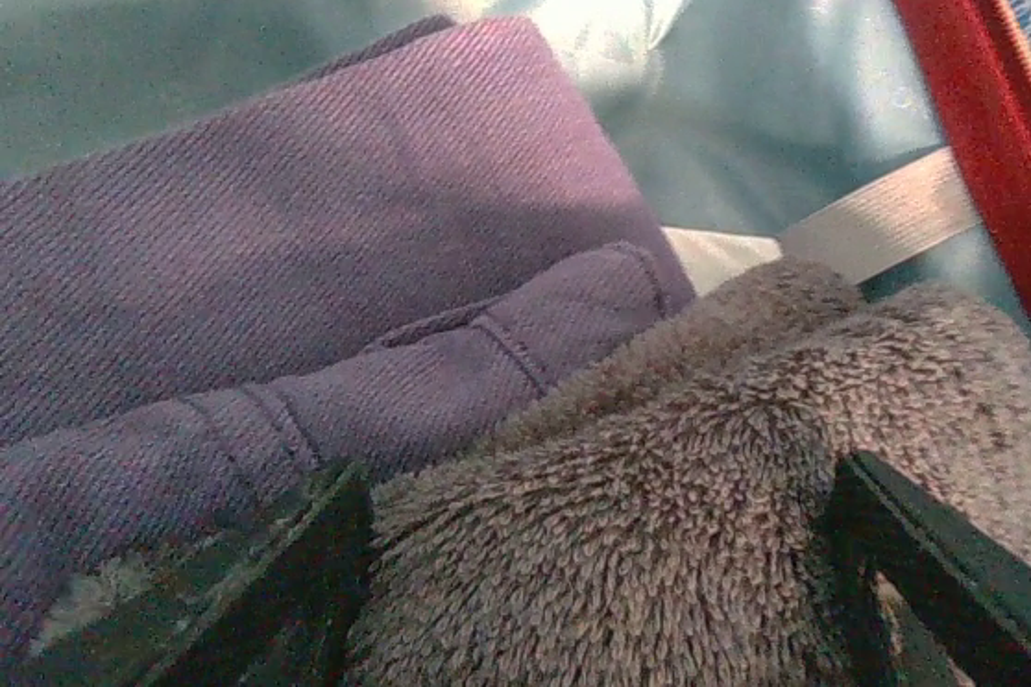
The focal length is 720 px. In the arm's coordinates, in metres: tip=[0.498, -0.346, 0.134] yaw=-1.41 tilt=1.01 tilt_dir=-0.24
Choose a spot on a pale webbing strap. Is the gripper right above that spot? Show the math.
Pale webbing strap: pixel (887, 216)
Where the gripper would land: (599, 494)
Offset right in the picture ≈ 0.111 m
Offset up in the picture ≈ 0.080 m
Picture right, in the arm's axes = (cos(yaw), sin(yaw)) = (cos(-1.41), sin(-1.41)) = (0.160, -0.987)
Picture up, in the arm's axes = (-sin(yaw), cos(yaw)) = (0.987, 0.160)
Move = offset right · picture right + offset up · picture up = 0.111 · (0.160, -0.987) + 0.080 · (0.987, 0.160) = (0.097, -0.097) m
Goal = tip + move = (0.498, -0.346) + (0.097, -0.097) = (0.595, -0.443) m
Length of the move = √(0.097² + (-0.097)²) = 0.137 m
Lined up (within 0.02 m)? 0.137 ≥ 0.02, so no
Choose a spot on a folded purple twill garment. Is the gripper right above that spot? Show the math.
Folded purple twill garment: pixel (316, 226)
Where the gripper would land: (599, 494)
Offset right in the picture ≈ -0.036 m
Offset up in the picture ≈ 0.044 m
Picture right, in the arm's axes = (cos(yaw), sin(yaw)) = (cos(-1.41), sin(-1.41)) = (0.160, -0.987)
Picture up, in the arm's axes = (-sin(yaw), cos(yaw)) = (0.987, 0.160)
Move = offset right · picture right + offset up · picture up = -0.036 · (0.160, -0.987) + 0.044 · (0.987, 0.160) = (0.038, 0.043) m
Goal = tip + move = (0.498, -0.346) + (0.038, 0.043) = (0.536, -0.303) m
Length of the move = √(0.038² + 0.043²) = 0.057 m
Lined up (within 0.02 m)? 0.057 ≥ 0.02, so no
